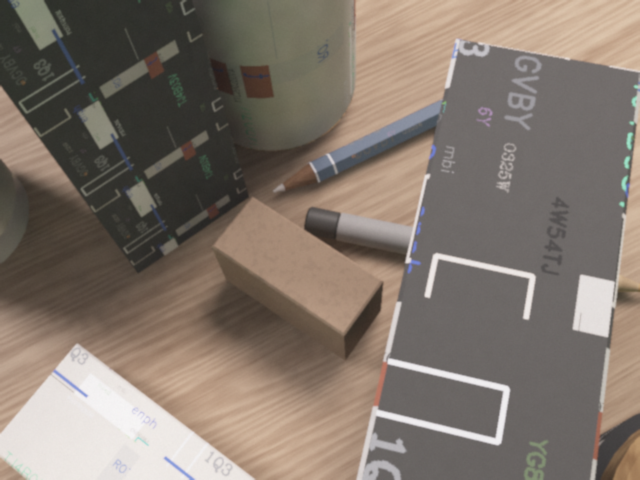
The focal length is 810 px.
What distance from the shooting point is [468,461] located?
12.8cm

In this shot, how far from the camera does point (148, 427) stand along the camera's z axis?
0.278 meters

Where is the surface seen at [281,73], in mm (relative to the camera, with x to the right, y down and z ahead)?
(-14, -62, 299)

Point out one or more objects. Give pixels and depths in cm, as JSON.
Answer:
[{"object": "box", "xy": [299, 277], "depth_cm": 29.3}]

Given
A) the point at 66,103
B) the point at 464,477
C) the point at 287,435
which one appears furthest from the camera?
the point at 287,435

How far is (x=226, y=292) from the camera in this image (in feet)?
1.089

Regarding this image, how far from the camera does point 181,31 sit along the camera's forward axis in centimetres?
23.6

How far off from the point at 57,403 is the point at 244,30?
0.475 feet

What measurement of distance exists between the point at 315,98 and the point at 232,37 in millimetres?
56

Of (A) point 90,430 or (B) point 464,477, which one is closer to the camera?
(B) point 464,477

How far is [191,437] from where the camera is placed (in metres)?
0.276

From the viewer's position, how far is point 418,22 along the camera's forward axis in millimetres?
379

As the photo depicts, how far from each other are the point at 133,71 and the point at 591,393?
0.162 m

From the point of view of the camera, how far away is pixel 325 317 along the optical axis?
28.7 cm

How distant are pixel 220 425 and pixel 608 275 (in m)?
0.204

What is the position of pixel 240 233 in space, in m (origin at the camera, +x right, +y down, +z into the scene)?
(-0.030, -0.002, 0.301)

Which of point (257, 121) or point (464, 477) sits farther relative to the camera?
point (257, 121)

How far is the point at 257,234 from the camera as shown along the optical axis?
301mm
